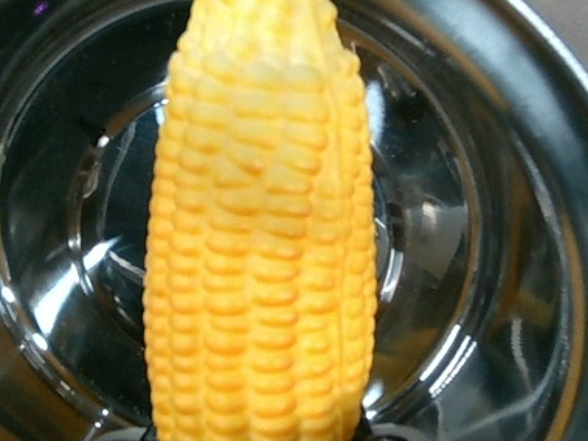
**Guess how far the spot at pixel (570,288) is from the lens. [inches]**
6 in.

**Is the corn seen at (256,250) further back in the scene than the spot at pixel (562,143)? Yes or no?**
No.

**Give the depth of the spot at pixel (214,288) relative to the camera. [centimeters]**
10 cm.

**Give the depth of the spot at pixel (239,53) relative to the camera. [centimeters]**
9 cm.

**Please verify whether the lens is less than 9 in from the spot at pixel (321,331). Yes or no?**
Yes.

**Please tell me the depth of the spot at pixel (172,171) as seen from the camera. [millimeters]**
101 mm.

